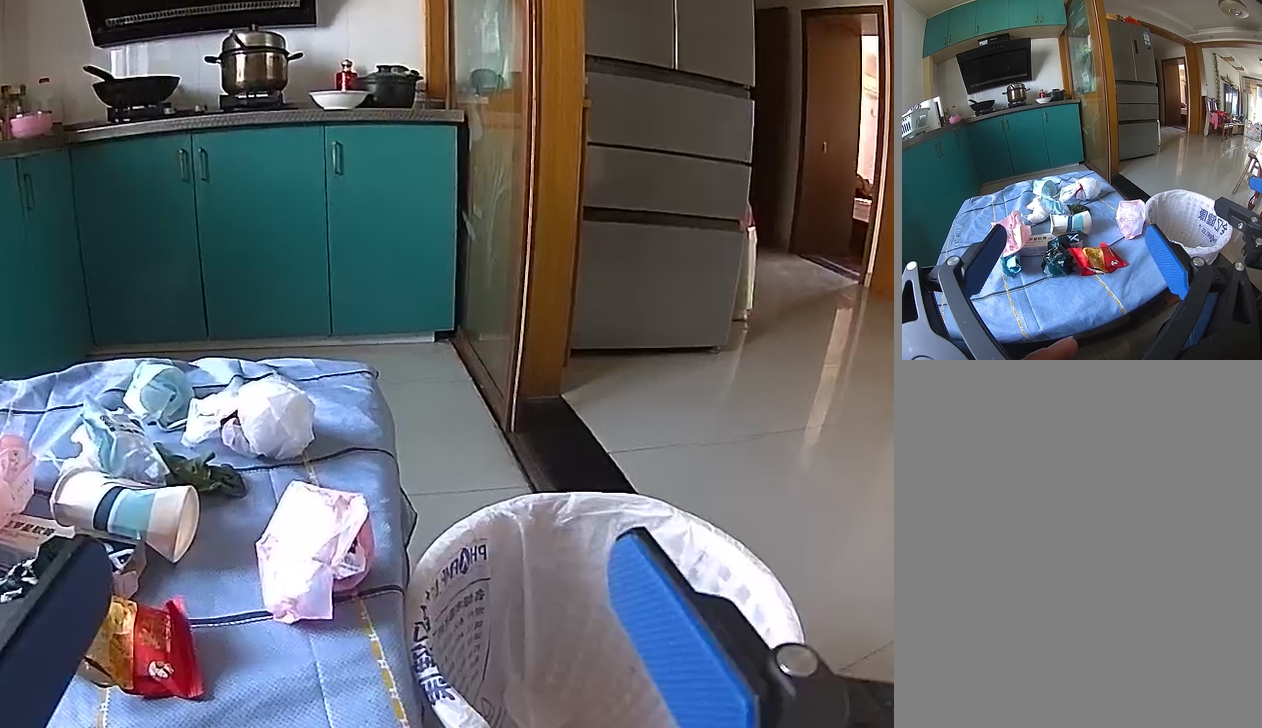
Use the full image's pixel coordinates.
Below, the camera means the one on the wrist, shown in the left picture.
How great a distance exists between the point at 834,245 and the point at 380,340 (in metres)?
4.281

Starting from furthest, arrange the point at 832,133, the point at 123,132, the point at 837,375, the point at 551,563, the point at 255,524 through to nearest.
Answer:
the point at 832,133 → the point at 837,375 → the point at 123,132 → the point at 551,563 → the point at 255,524

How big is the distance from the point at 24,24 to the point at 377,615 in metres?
2.634

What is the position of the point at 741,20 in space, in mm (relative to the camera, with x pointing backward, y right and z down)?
(-1654, 1069, -1173)

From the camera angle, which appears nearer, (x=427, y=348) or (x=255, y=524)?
(x=255, y=524)

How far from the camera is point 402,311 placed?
2025 mm

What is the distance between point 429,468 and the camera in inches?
54.48

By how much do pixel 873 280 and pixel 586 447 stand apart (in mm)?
3408

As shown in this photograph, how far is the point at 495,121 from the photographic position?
61.32 inches

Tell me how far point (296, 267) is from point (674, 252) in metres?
1.281

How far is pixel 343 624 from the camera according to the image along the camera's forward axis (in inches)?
12.97

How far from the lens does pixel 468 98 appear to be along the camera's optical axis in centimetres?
176.8

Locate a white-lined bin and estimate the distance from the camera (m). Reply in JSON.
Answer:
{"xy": [596, 670], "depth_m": 0.504}

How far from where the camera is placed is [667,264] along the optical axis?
76.69 inches

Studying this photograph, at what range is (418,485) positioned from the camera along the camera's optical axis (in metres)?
1.319

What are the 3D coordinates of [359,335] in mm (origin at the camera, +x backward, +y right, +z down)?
(-2023, -296, -96)

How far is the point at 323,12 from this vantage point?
2.017m

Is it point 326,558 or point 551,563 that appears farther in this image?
point 551,563
